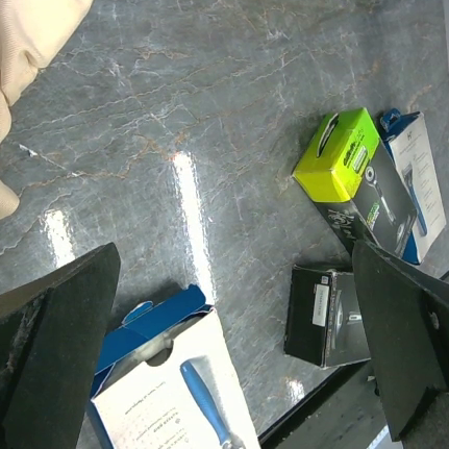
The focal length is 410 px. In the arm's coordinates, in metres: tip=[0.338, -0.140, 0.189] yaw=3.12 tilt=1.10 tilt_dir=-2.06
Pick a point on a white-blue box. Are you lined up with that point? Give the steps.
White-blue box: pixel (176, 387)
Where the gripper would land, going straight down: (67, 234)
Gap right in the image ≈ 0.074 m
Gap up in the image ≈ -0.117 m
Image right, in the arm's axes = (cos(yaw), sin(yaw)) = (cos(3.12), sin(3.12)) = (-1.000, 0.022)
Image up, in the arm's axes = (-sin(yaw), cos(yaw)) = (-0.022, -1.000)
Move = gap right × image right + gap up × image up = 0.074 × (-1.000, 0.022) + (-0.117) × (-0.022, -1.000) = (-0.071, 0.119) m
Goal = tip + move = (0.338, -0.140) + (-0.071, 0.119) = (0.267, -0.021) m
Length of the move = √((-0.071)² + 0.119²) = 0.139 m
Lined up (within 0.02 m)? 0.139 ≥ 0.02, so no
